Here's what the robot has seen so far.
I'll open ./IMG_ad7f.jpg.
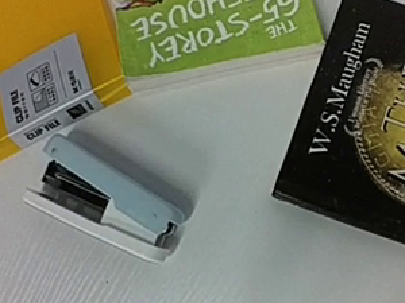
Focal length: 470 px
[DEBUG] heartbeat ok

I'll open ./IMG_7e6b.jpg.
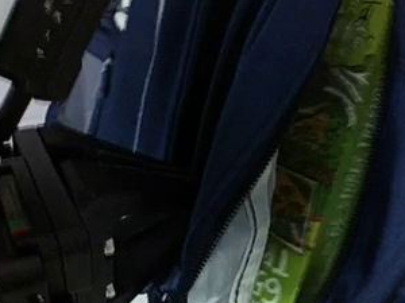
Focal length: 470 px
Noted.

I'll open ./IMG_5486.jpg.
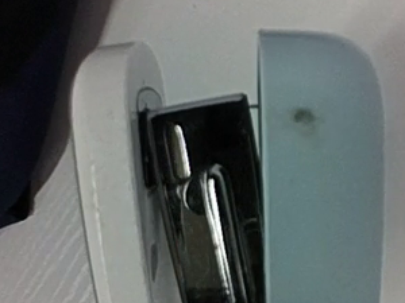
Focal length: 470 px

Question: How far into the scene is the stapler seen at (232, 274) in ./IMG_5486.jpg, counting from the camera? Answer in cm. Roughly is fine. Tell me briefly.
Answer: The camera is 7 centimeters from the stapler seen at (232, 274) in ./IMG_5486.jpg.

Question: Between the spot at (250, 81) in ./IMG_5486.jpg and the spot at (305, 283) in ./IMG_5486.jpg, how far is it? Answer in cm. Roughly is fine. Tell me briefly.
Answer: It's about 15 centimeters.

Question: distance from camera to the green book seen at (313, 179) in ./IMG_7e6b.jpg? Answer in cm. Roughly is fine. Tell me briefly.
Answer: Estimated at 18 centimeters.

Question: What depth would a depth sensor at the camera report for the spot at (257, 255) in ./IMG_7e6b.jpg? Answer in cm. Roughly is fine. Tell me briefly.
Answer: I'd say 19 centimeters.

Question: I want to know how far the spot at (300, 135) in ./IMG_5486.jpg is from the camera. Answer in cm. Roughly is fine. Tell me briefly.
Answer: Roughly 6 centimeters.

